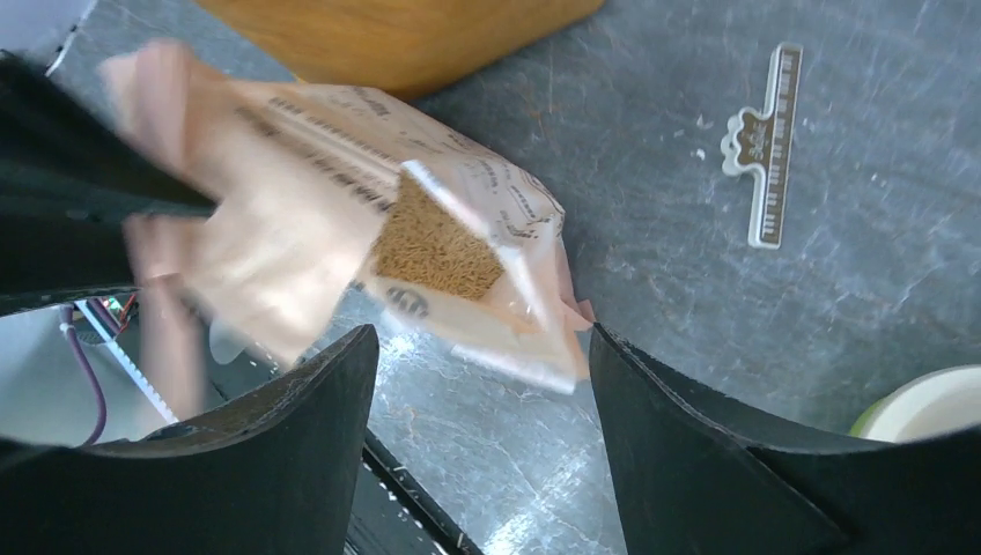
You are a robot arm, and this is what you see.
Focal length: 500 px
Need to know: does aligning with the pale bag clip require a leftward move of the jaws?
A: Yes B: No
B
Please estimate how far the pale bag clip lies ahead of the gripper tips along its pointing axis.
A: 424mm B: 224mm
B
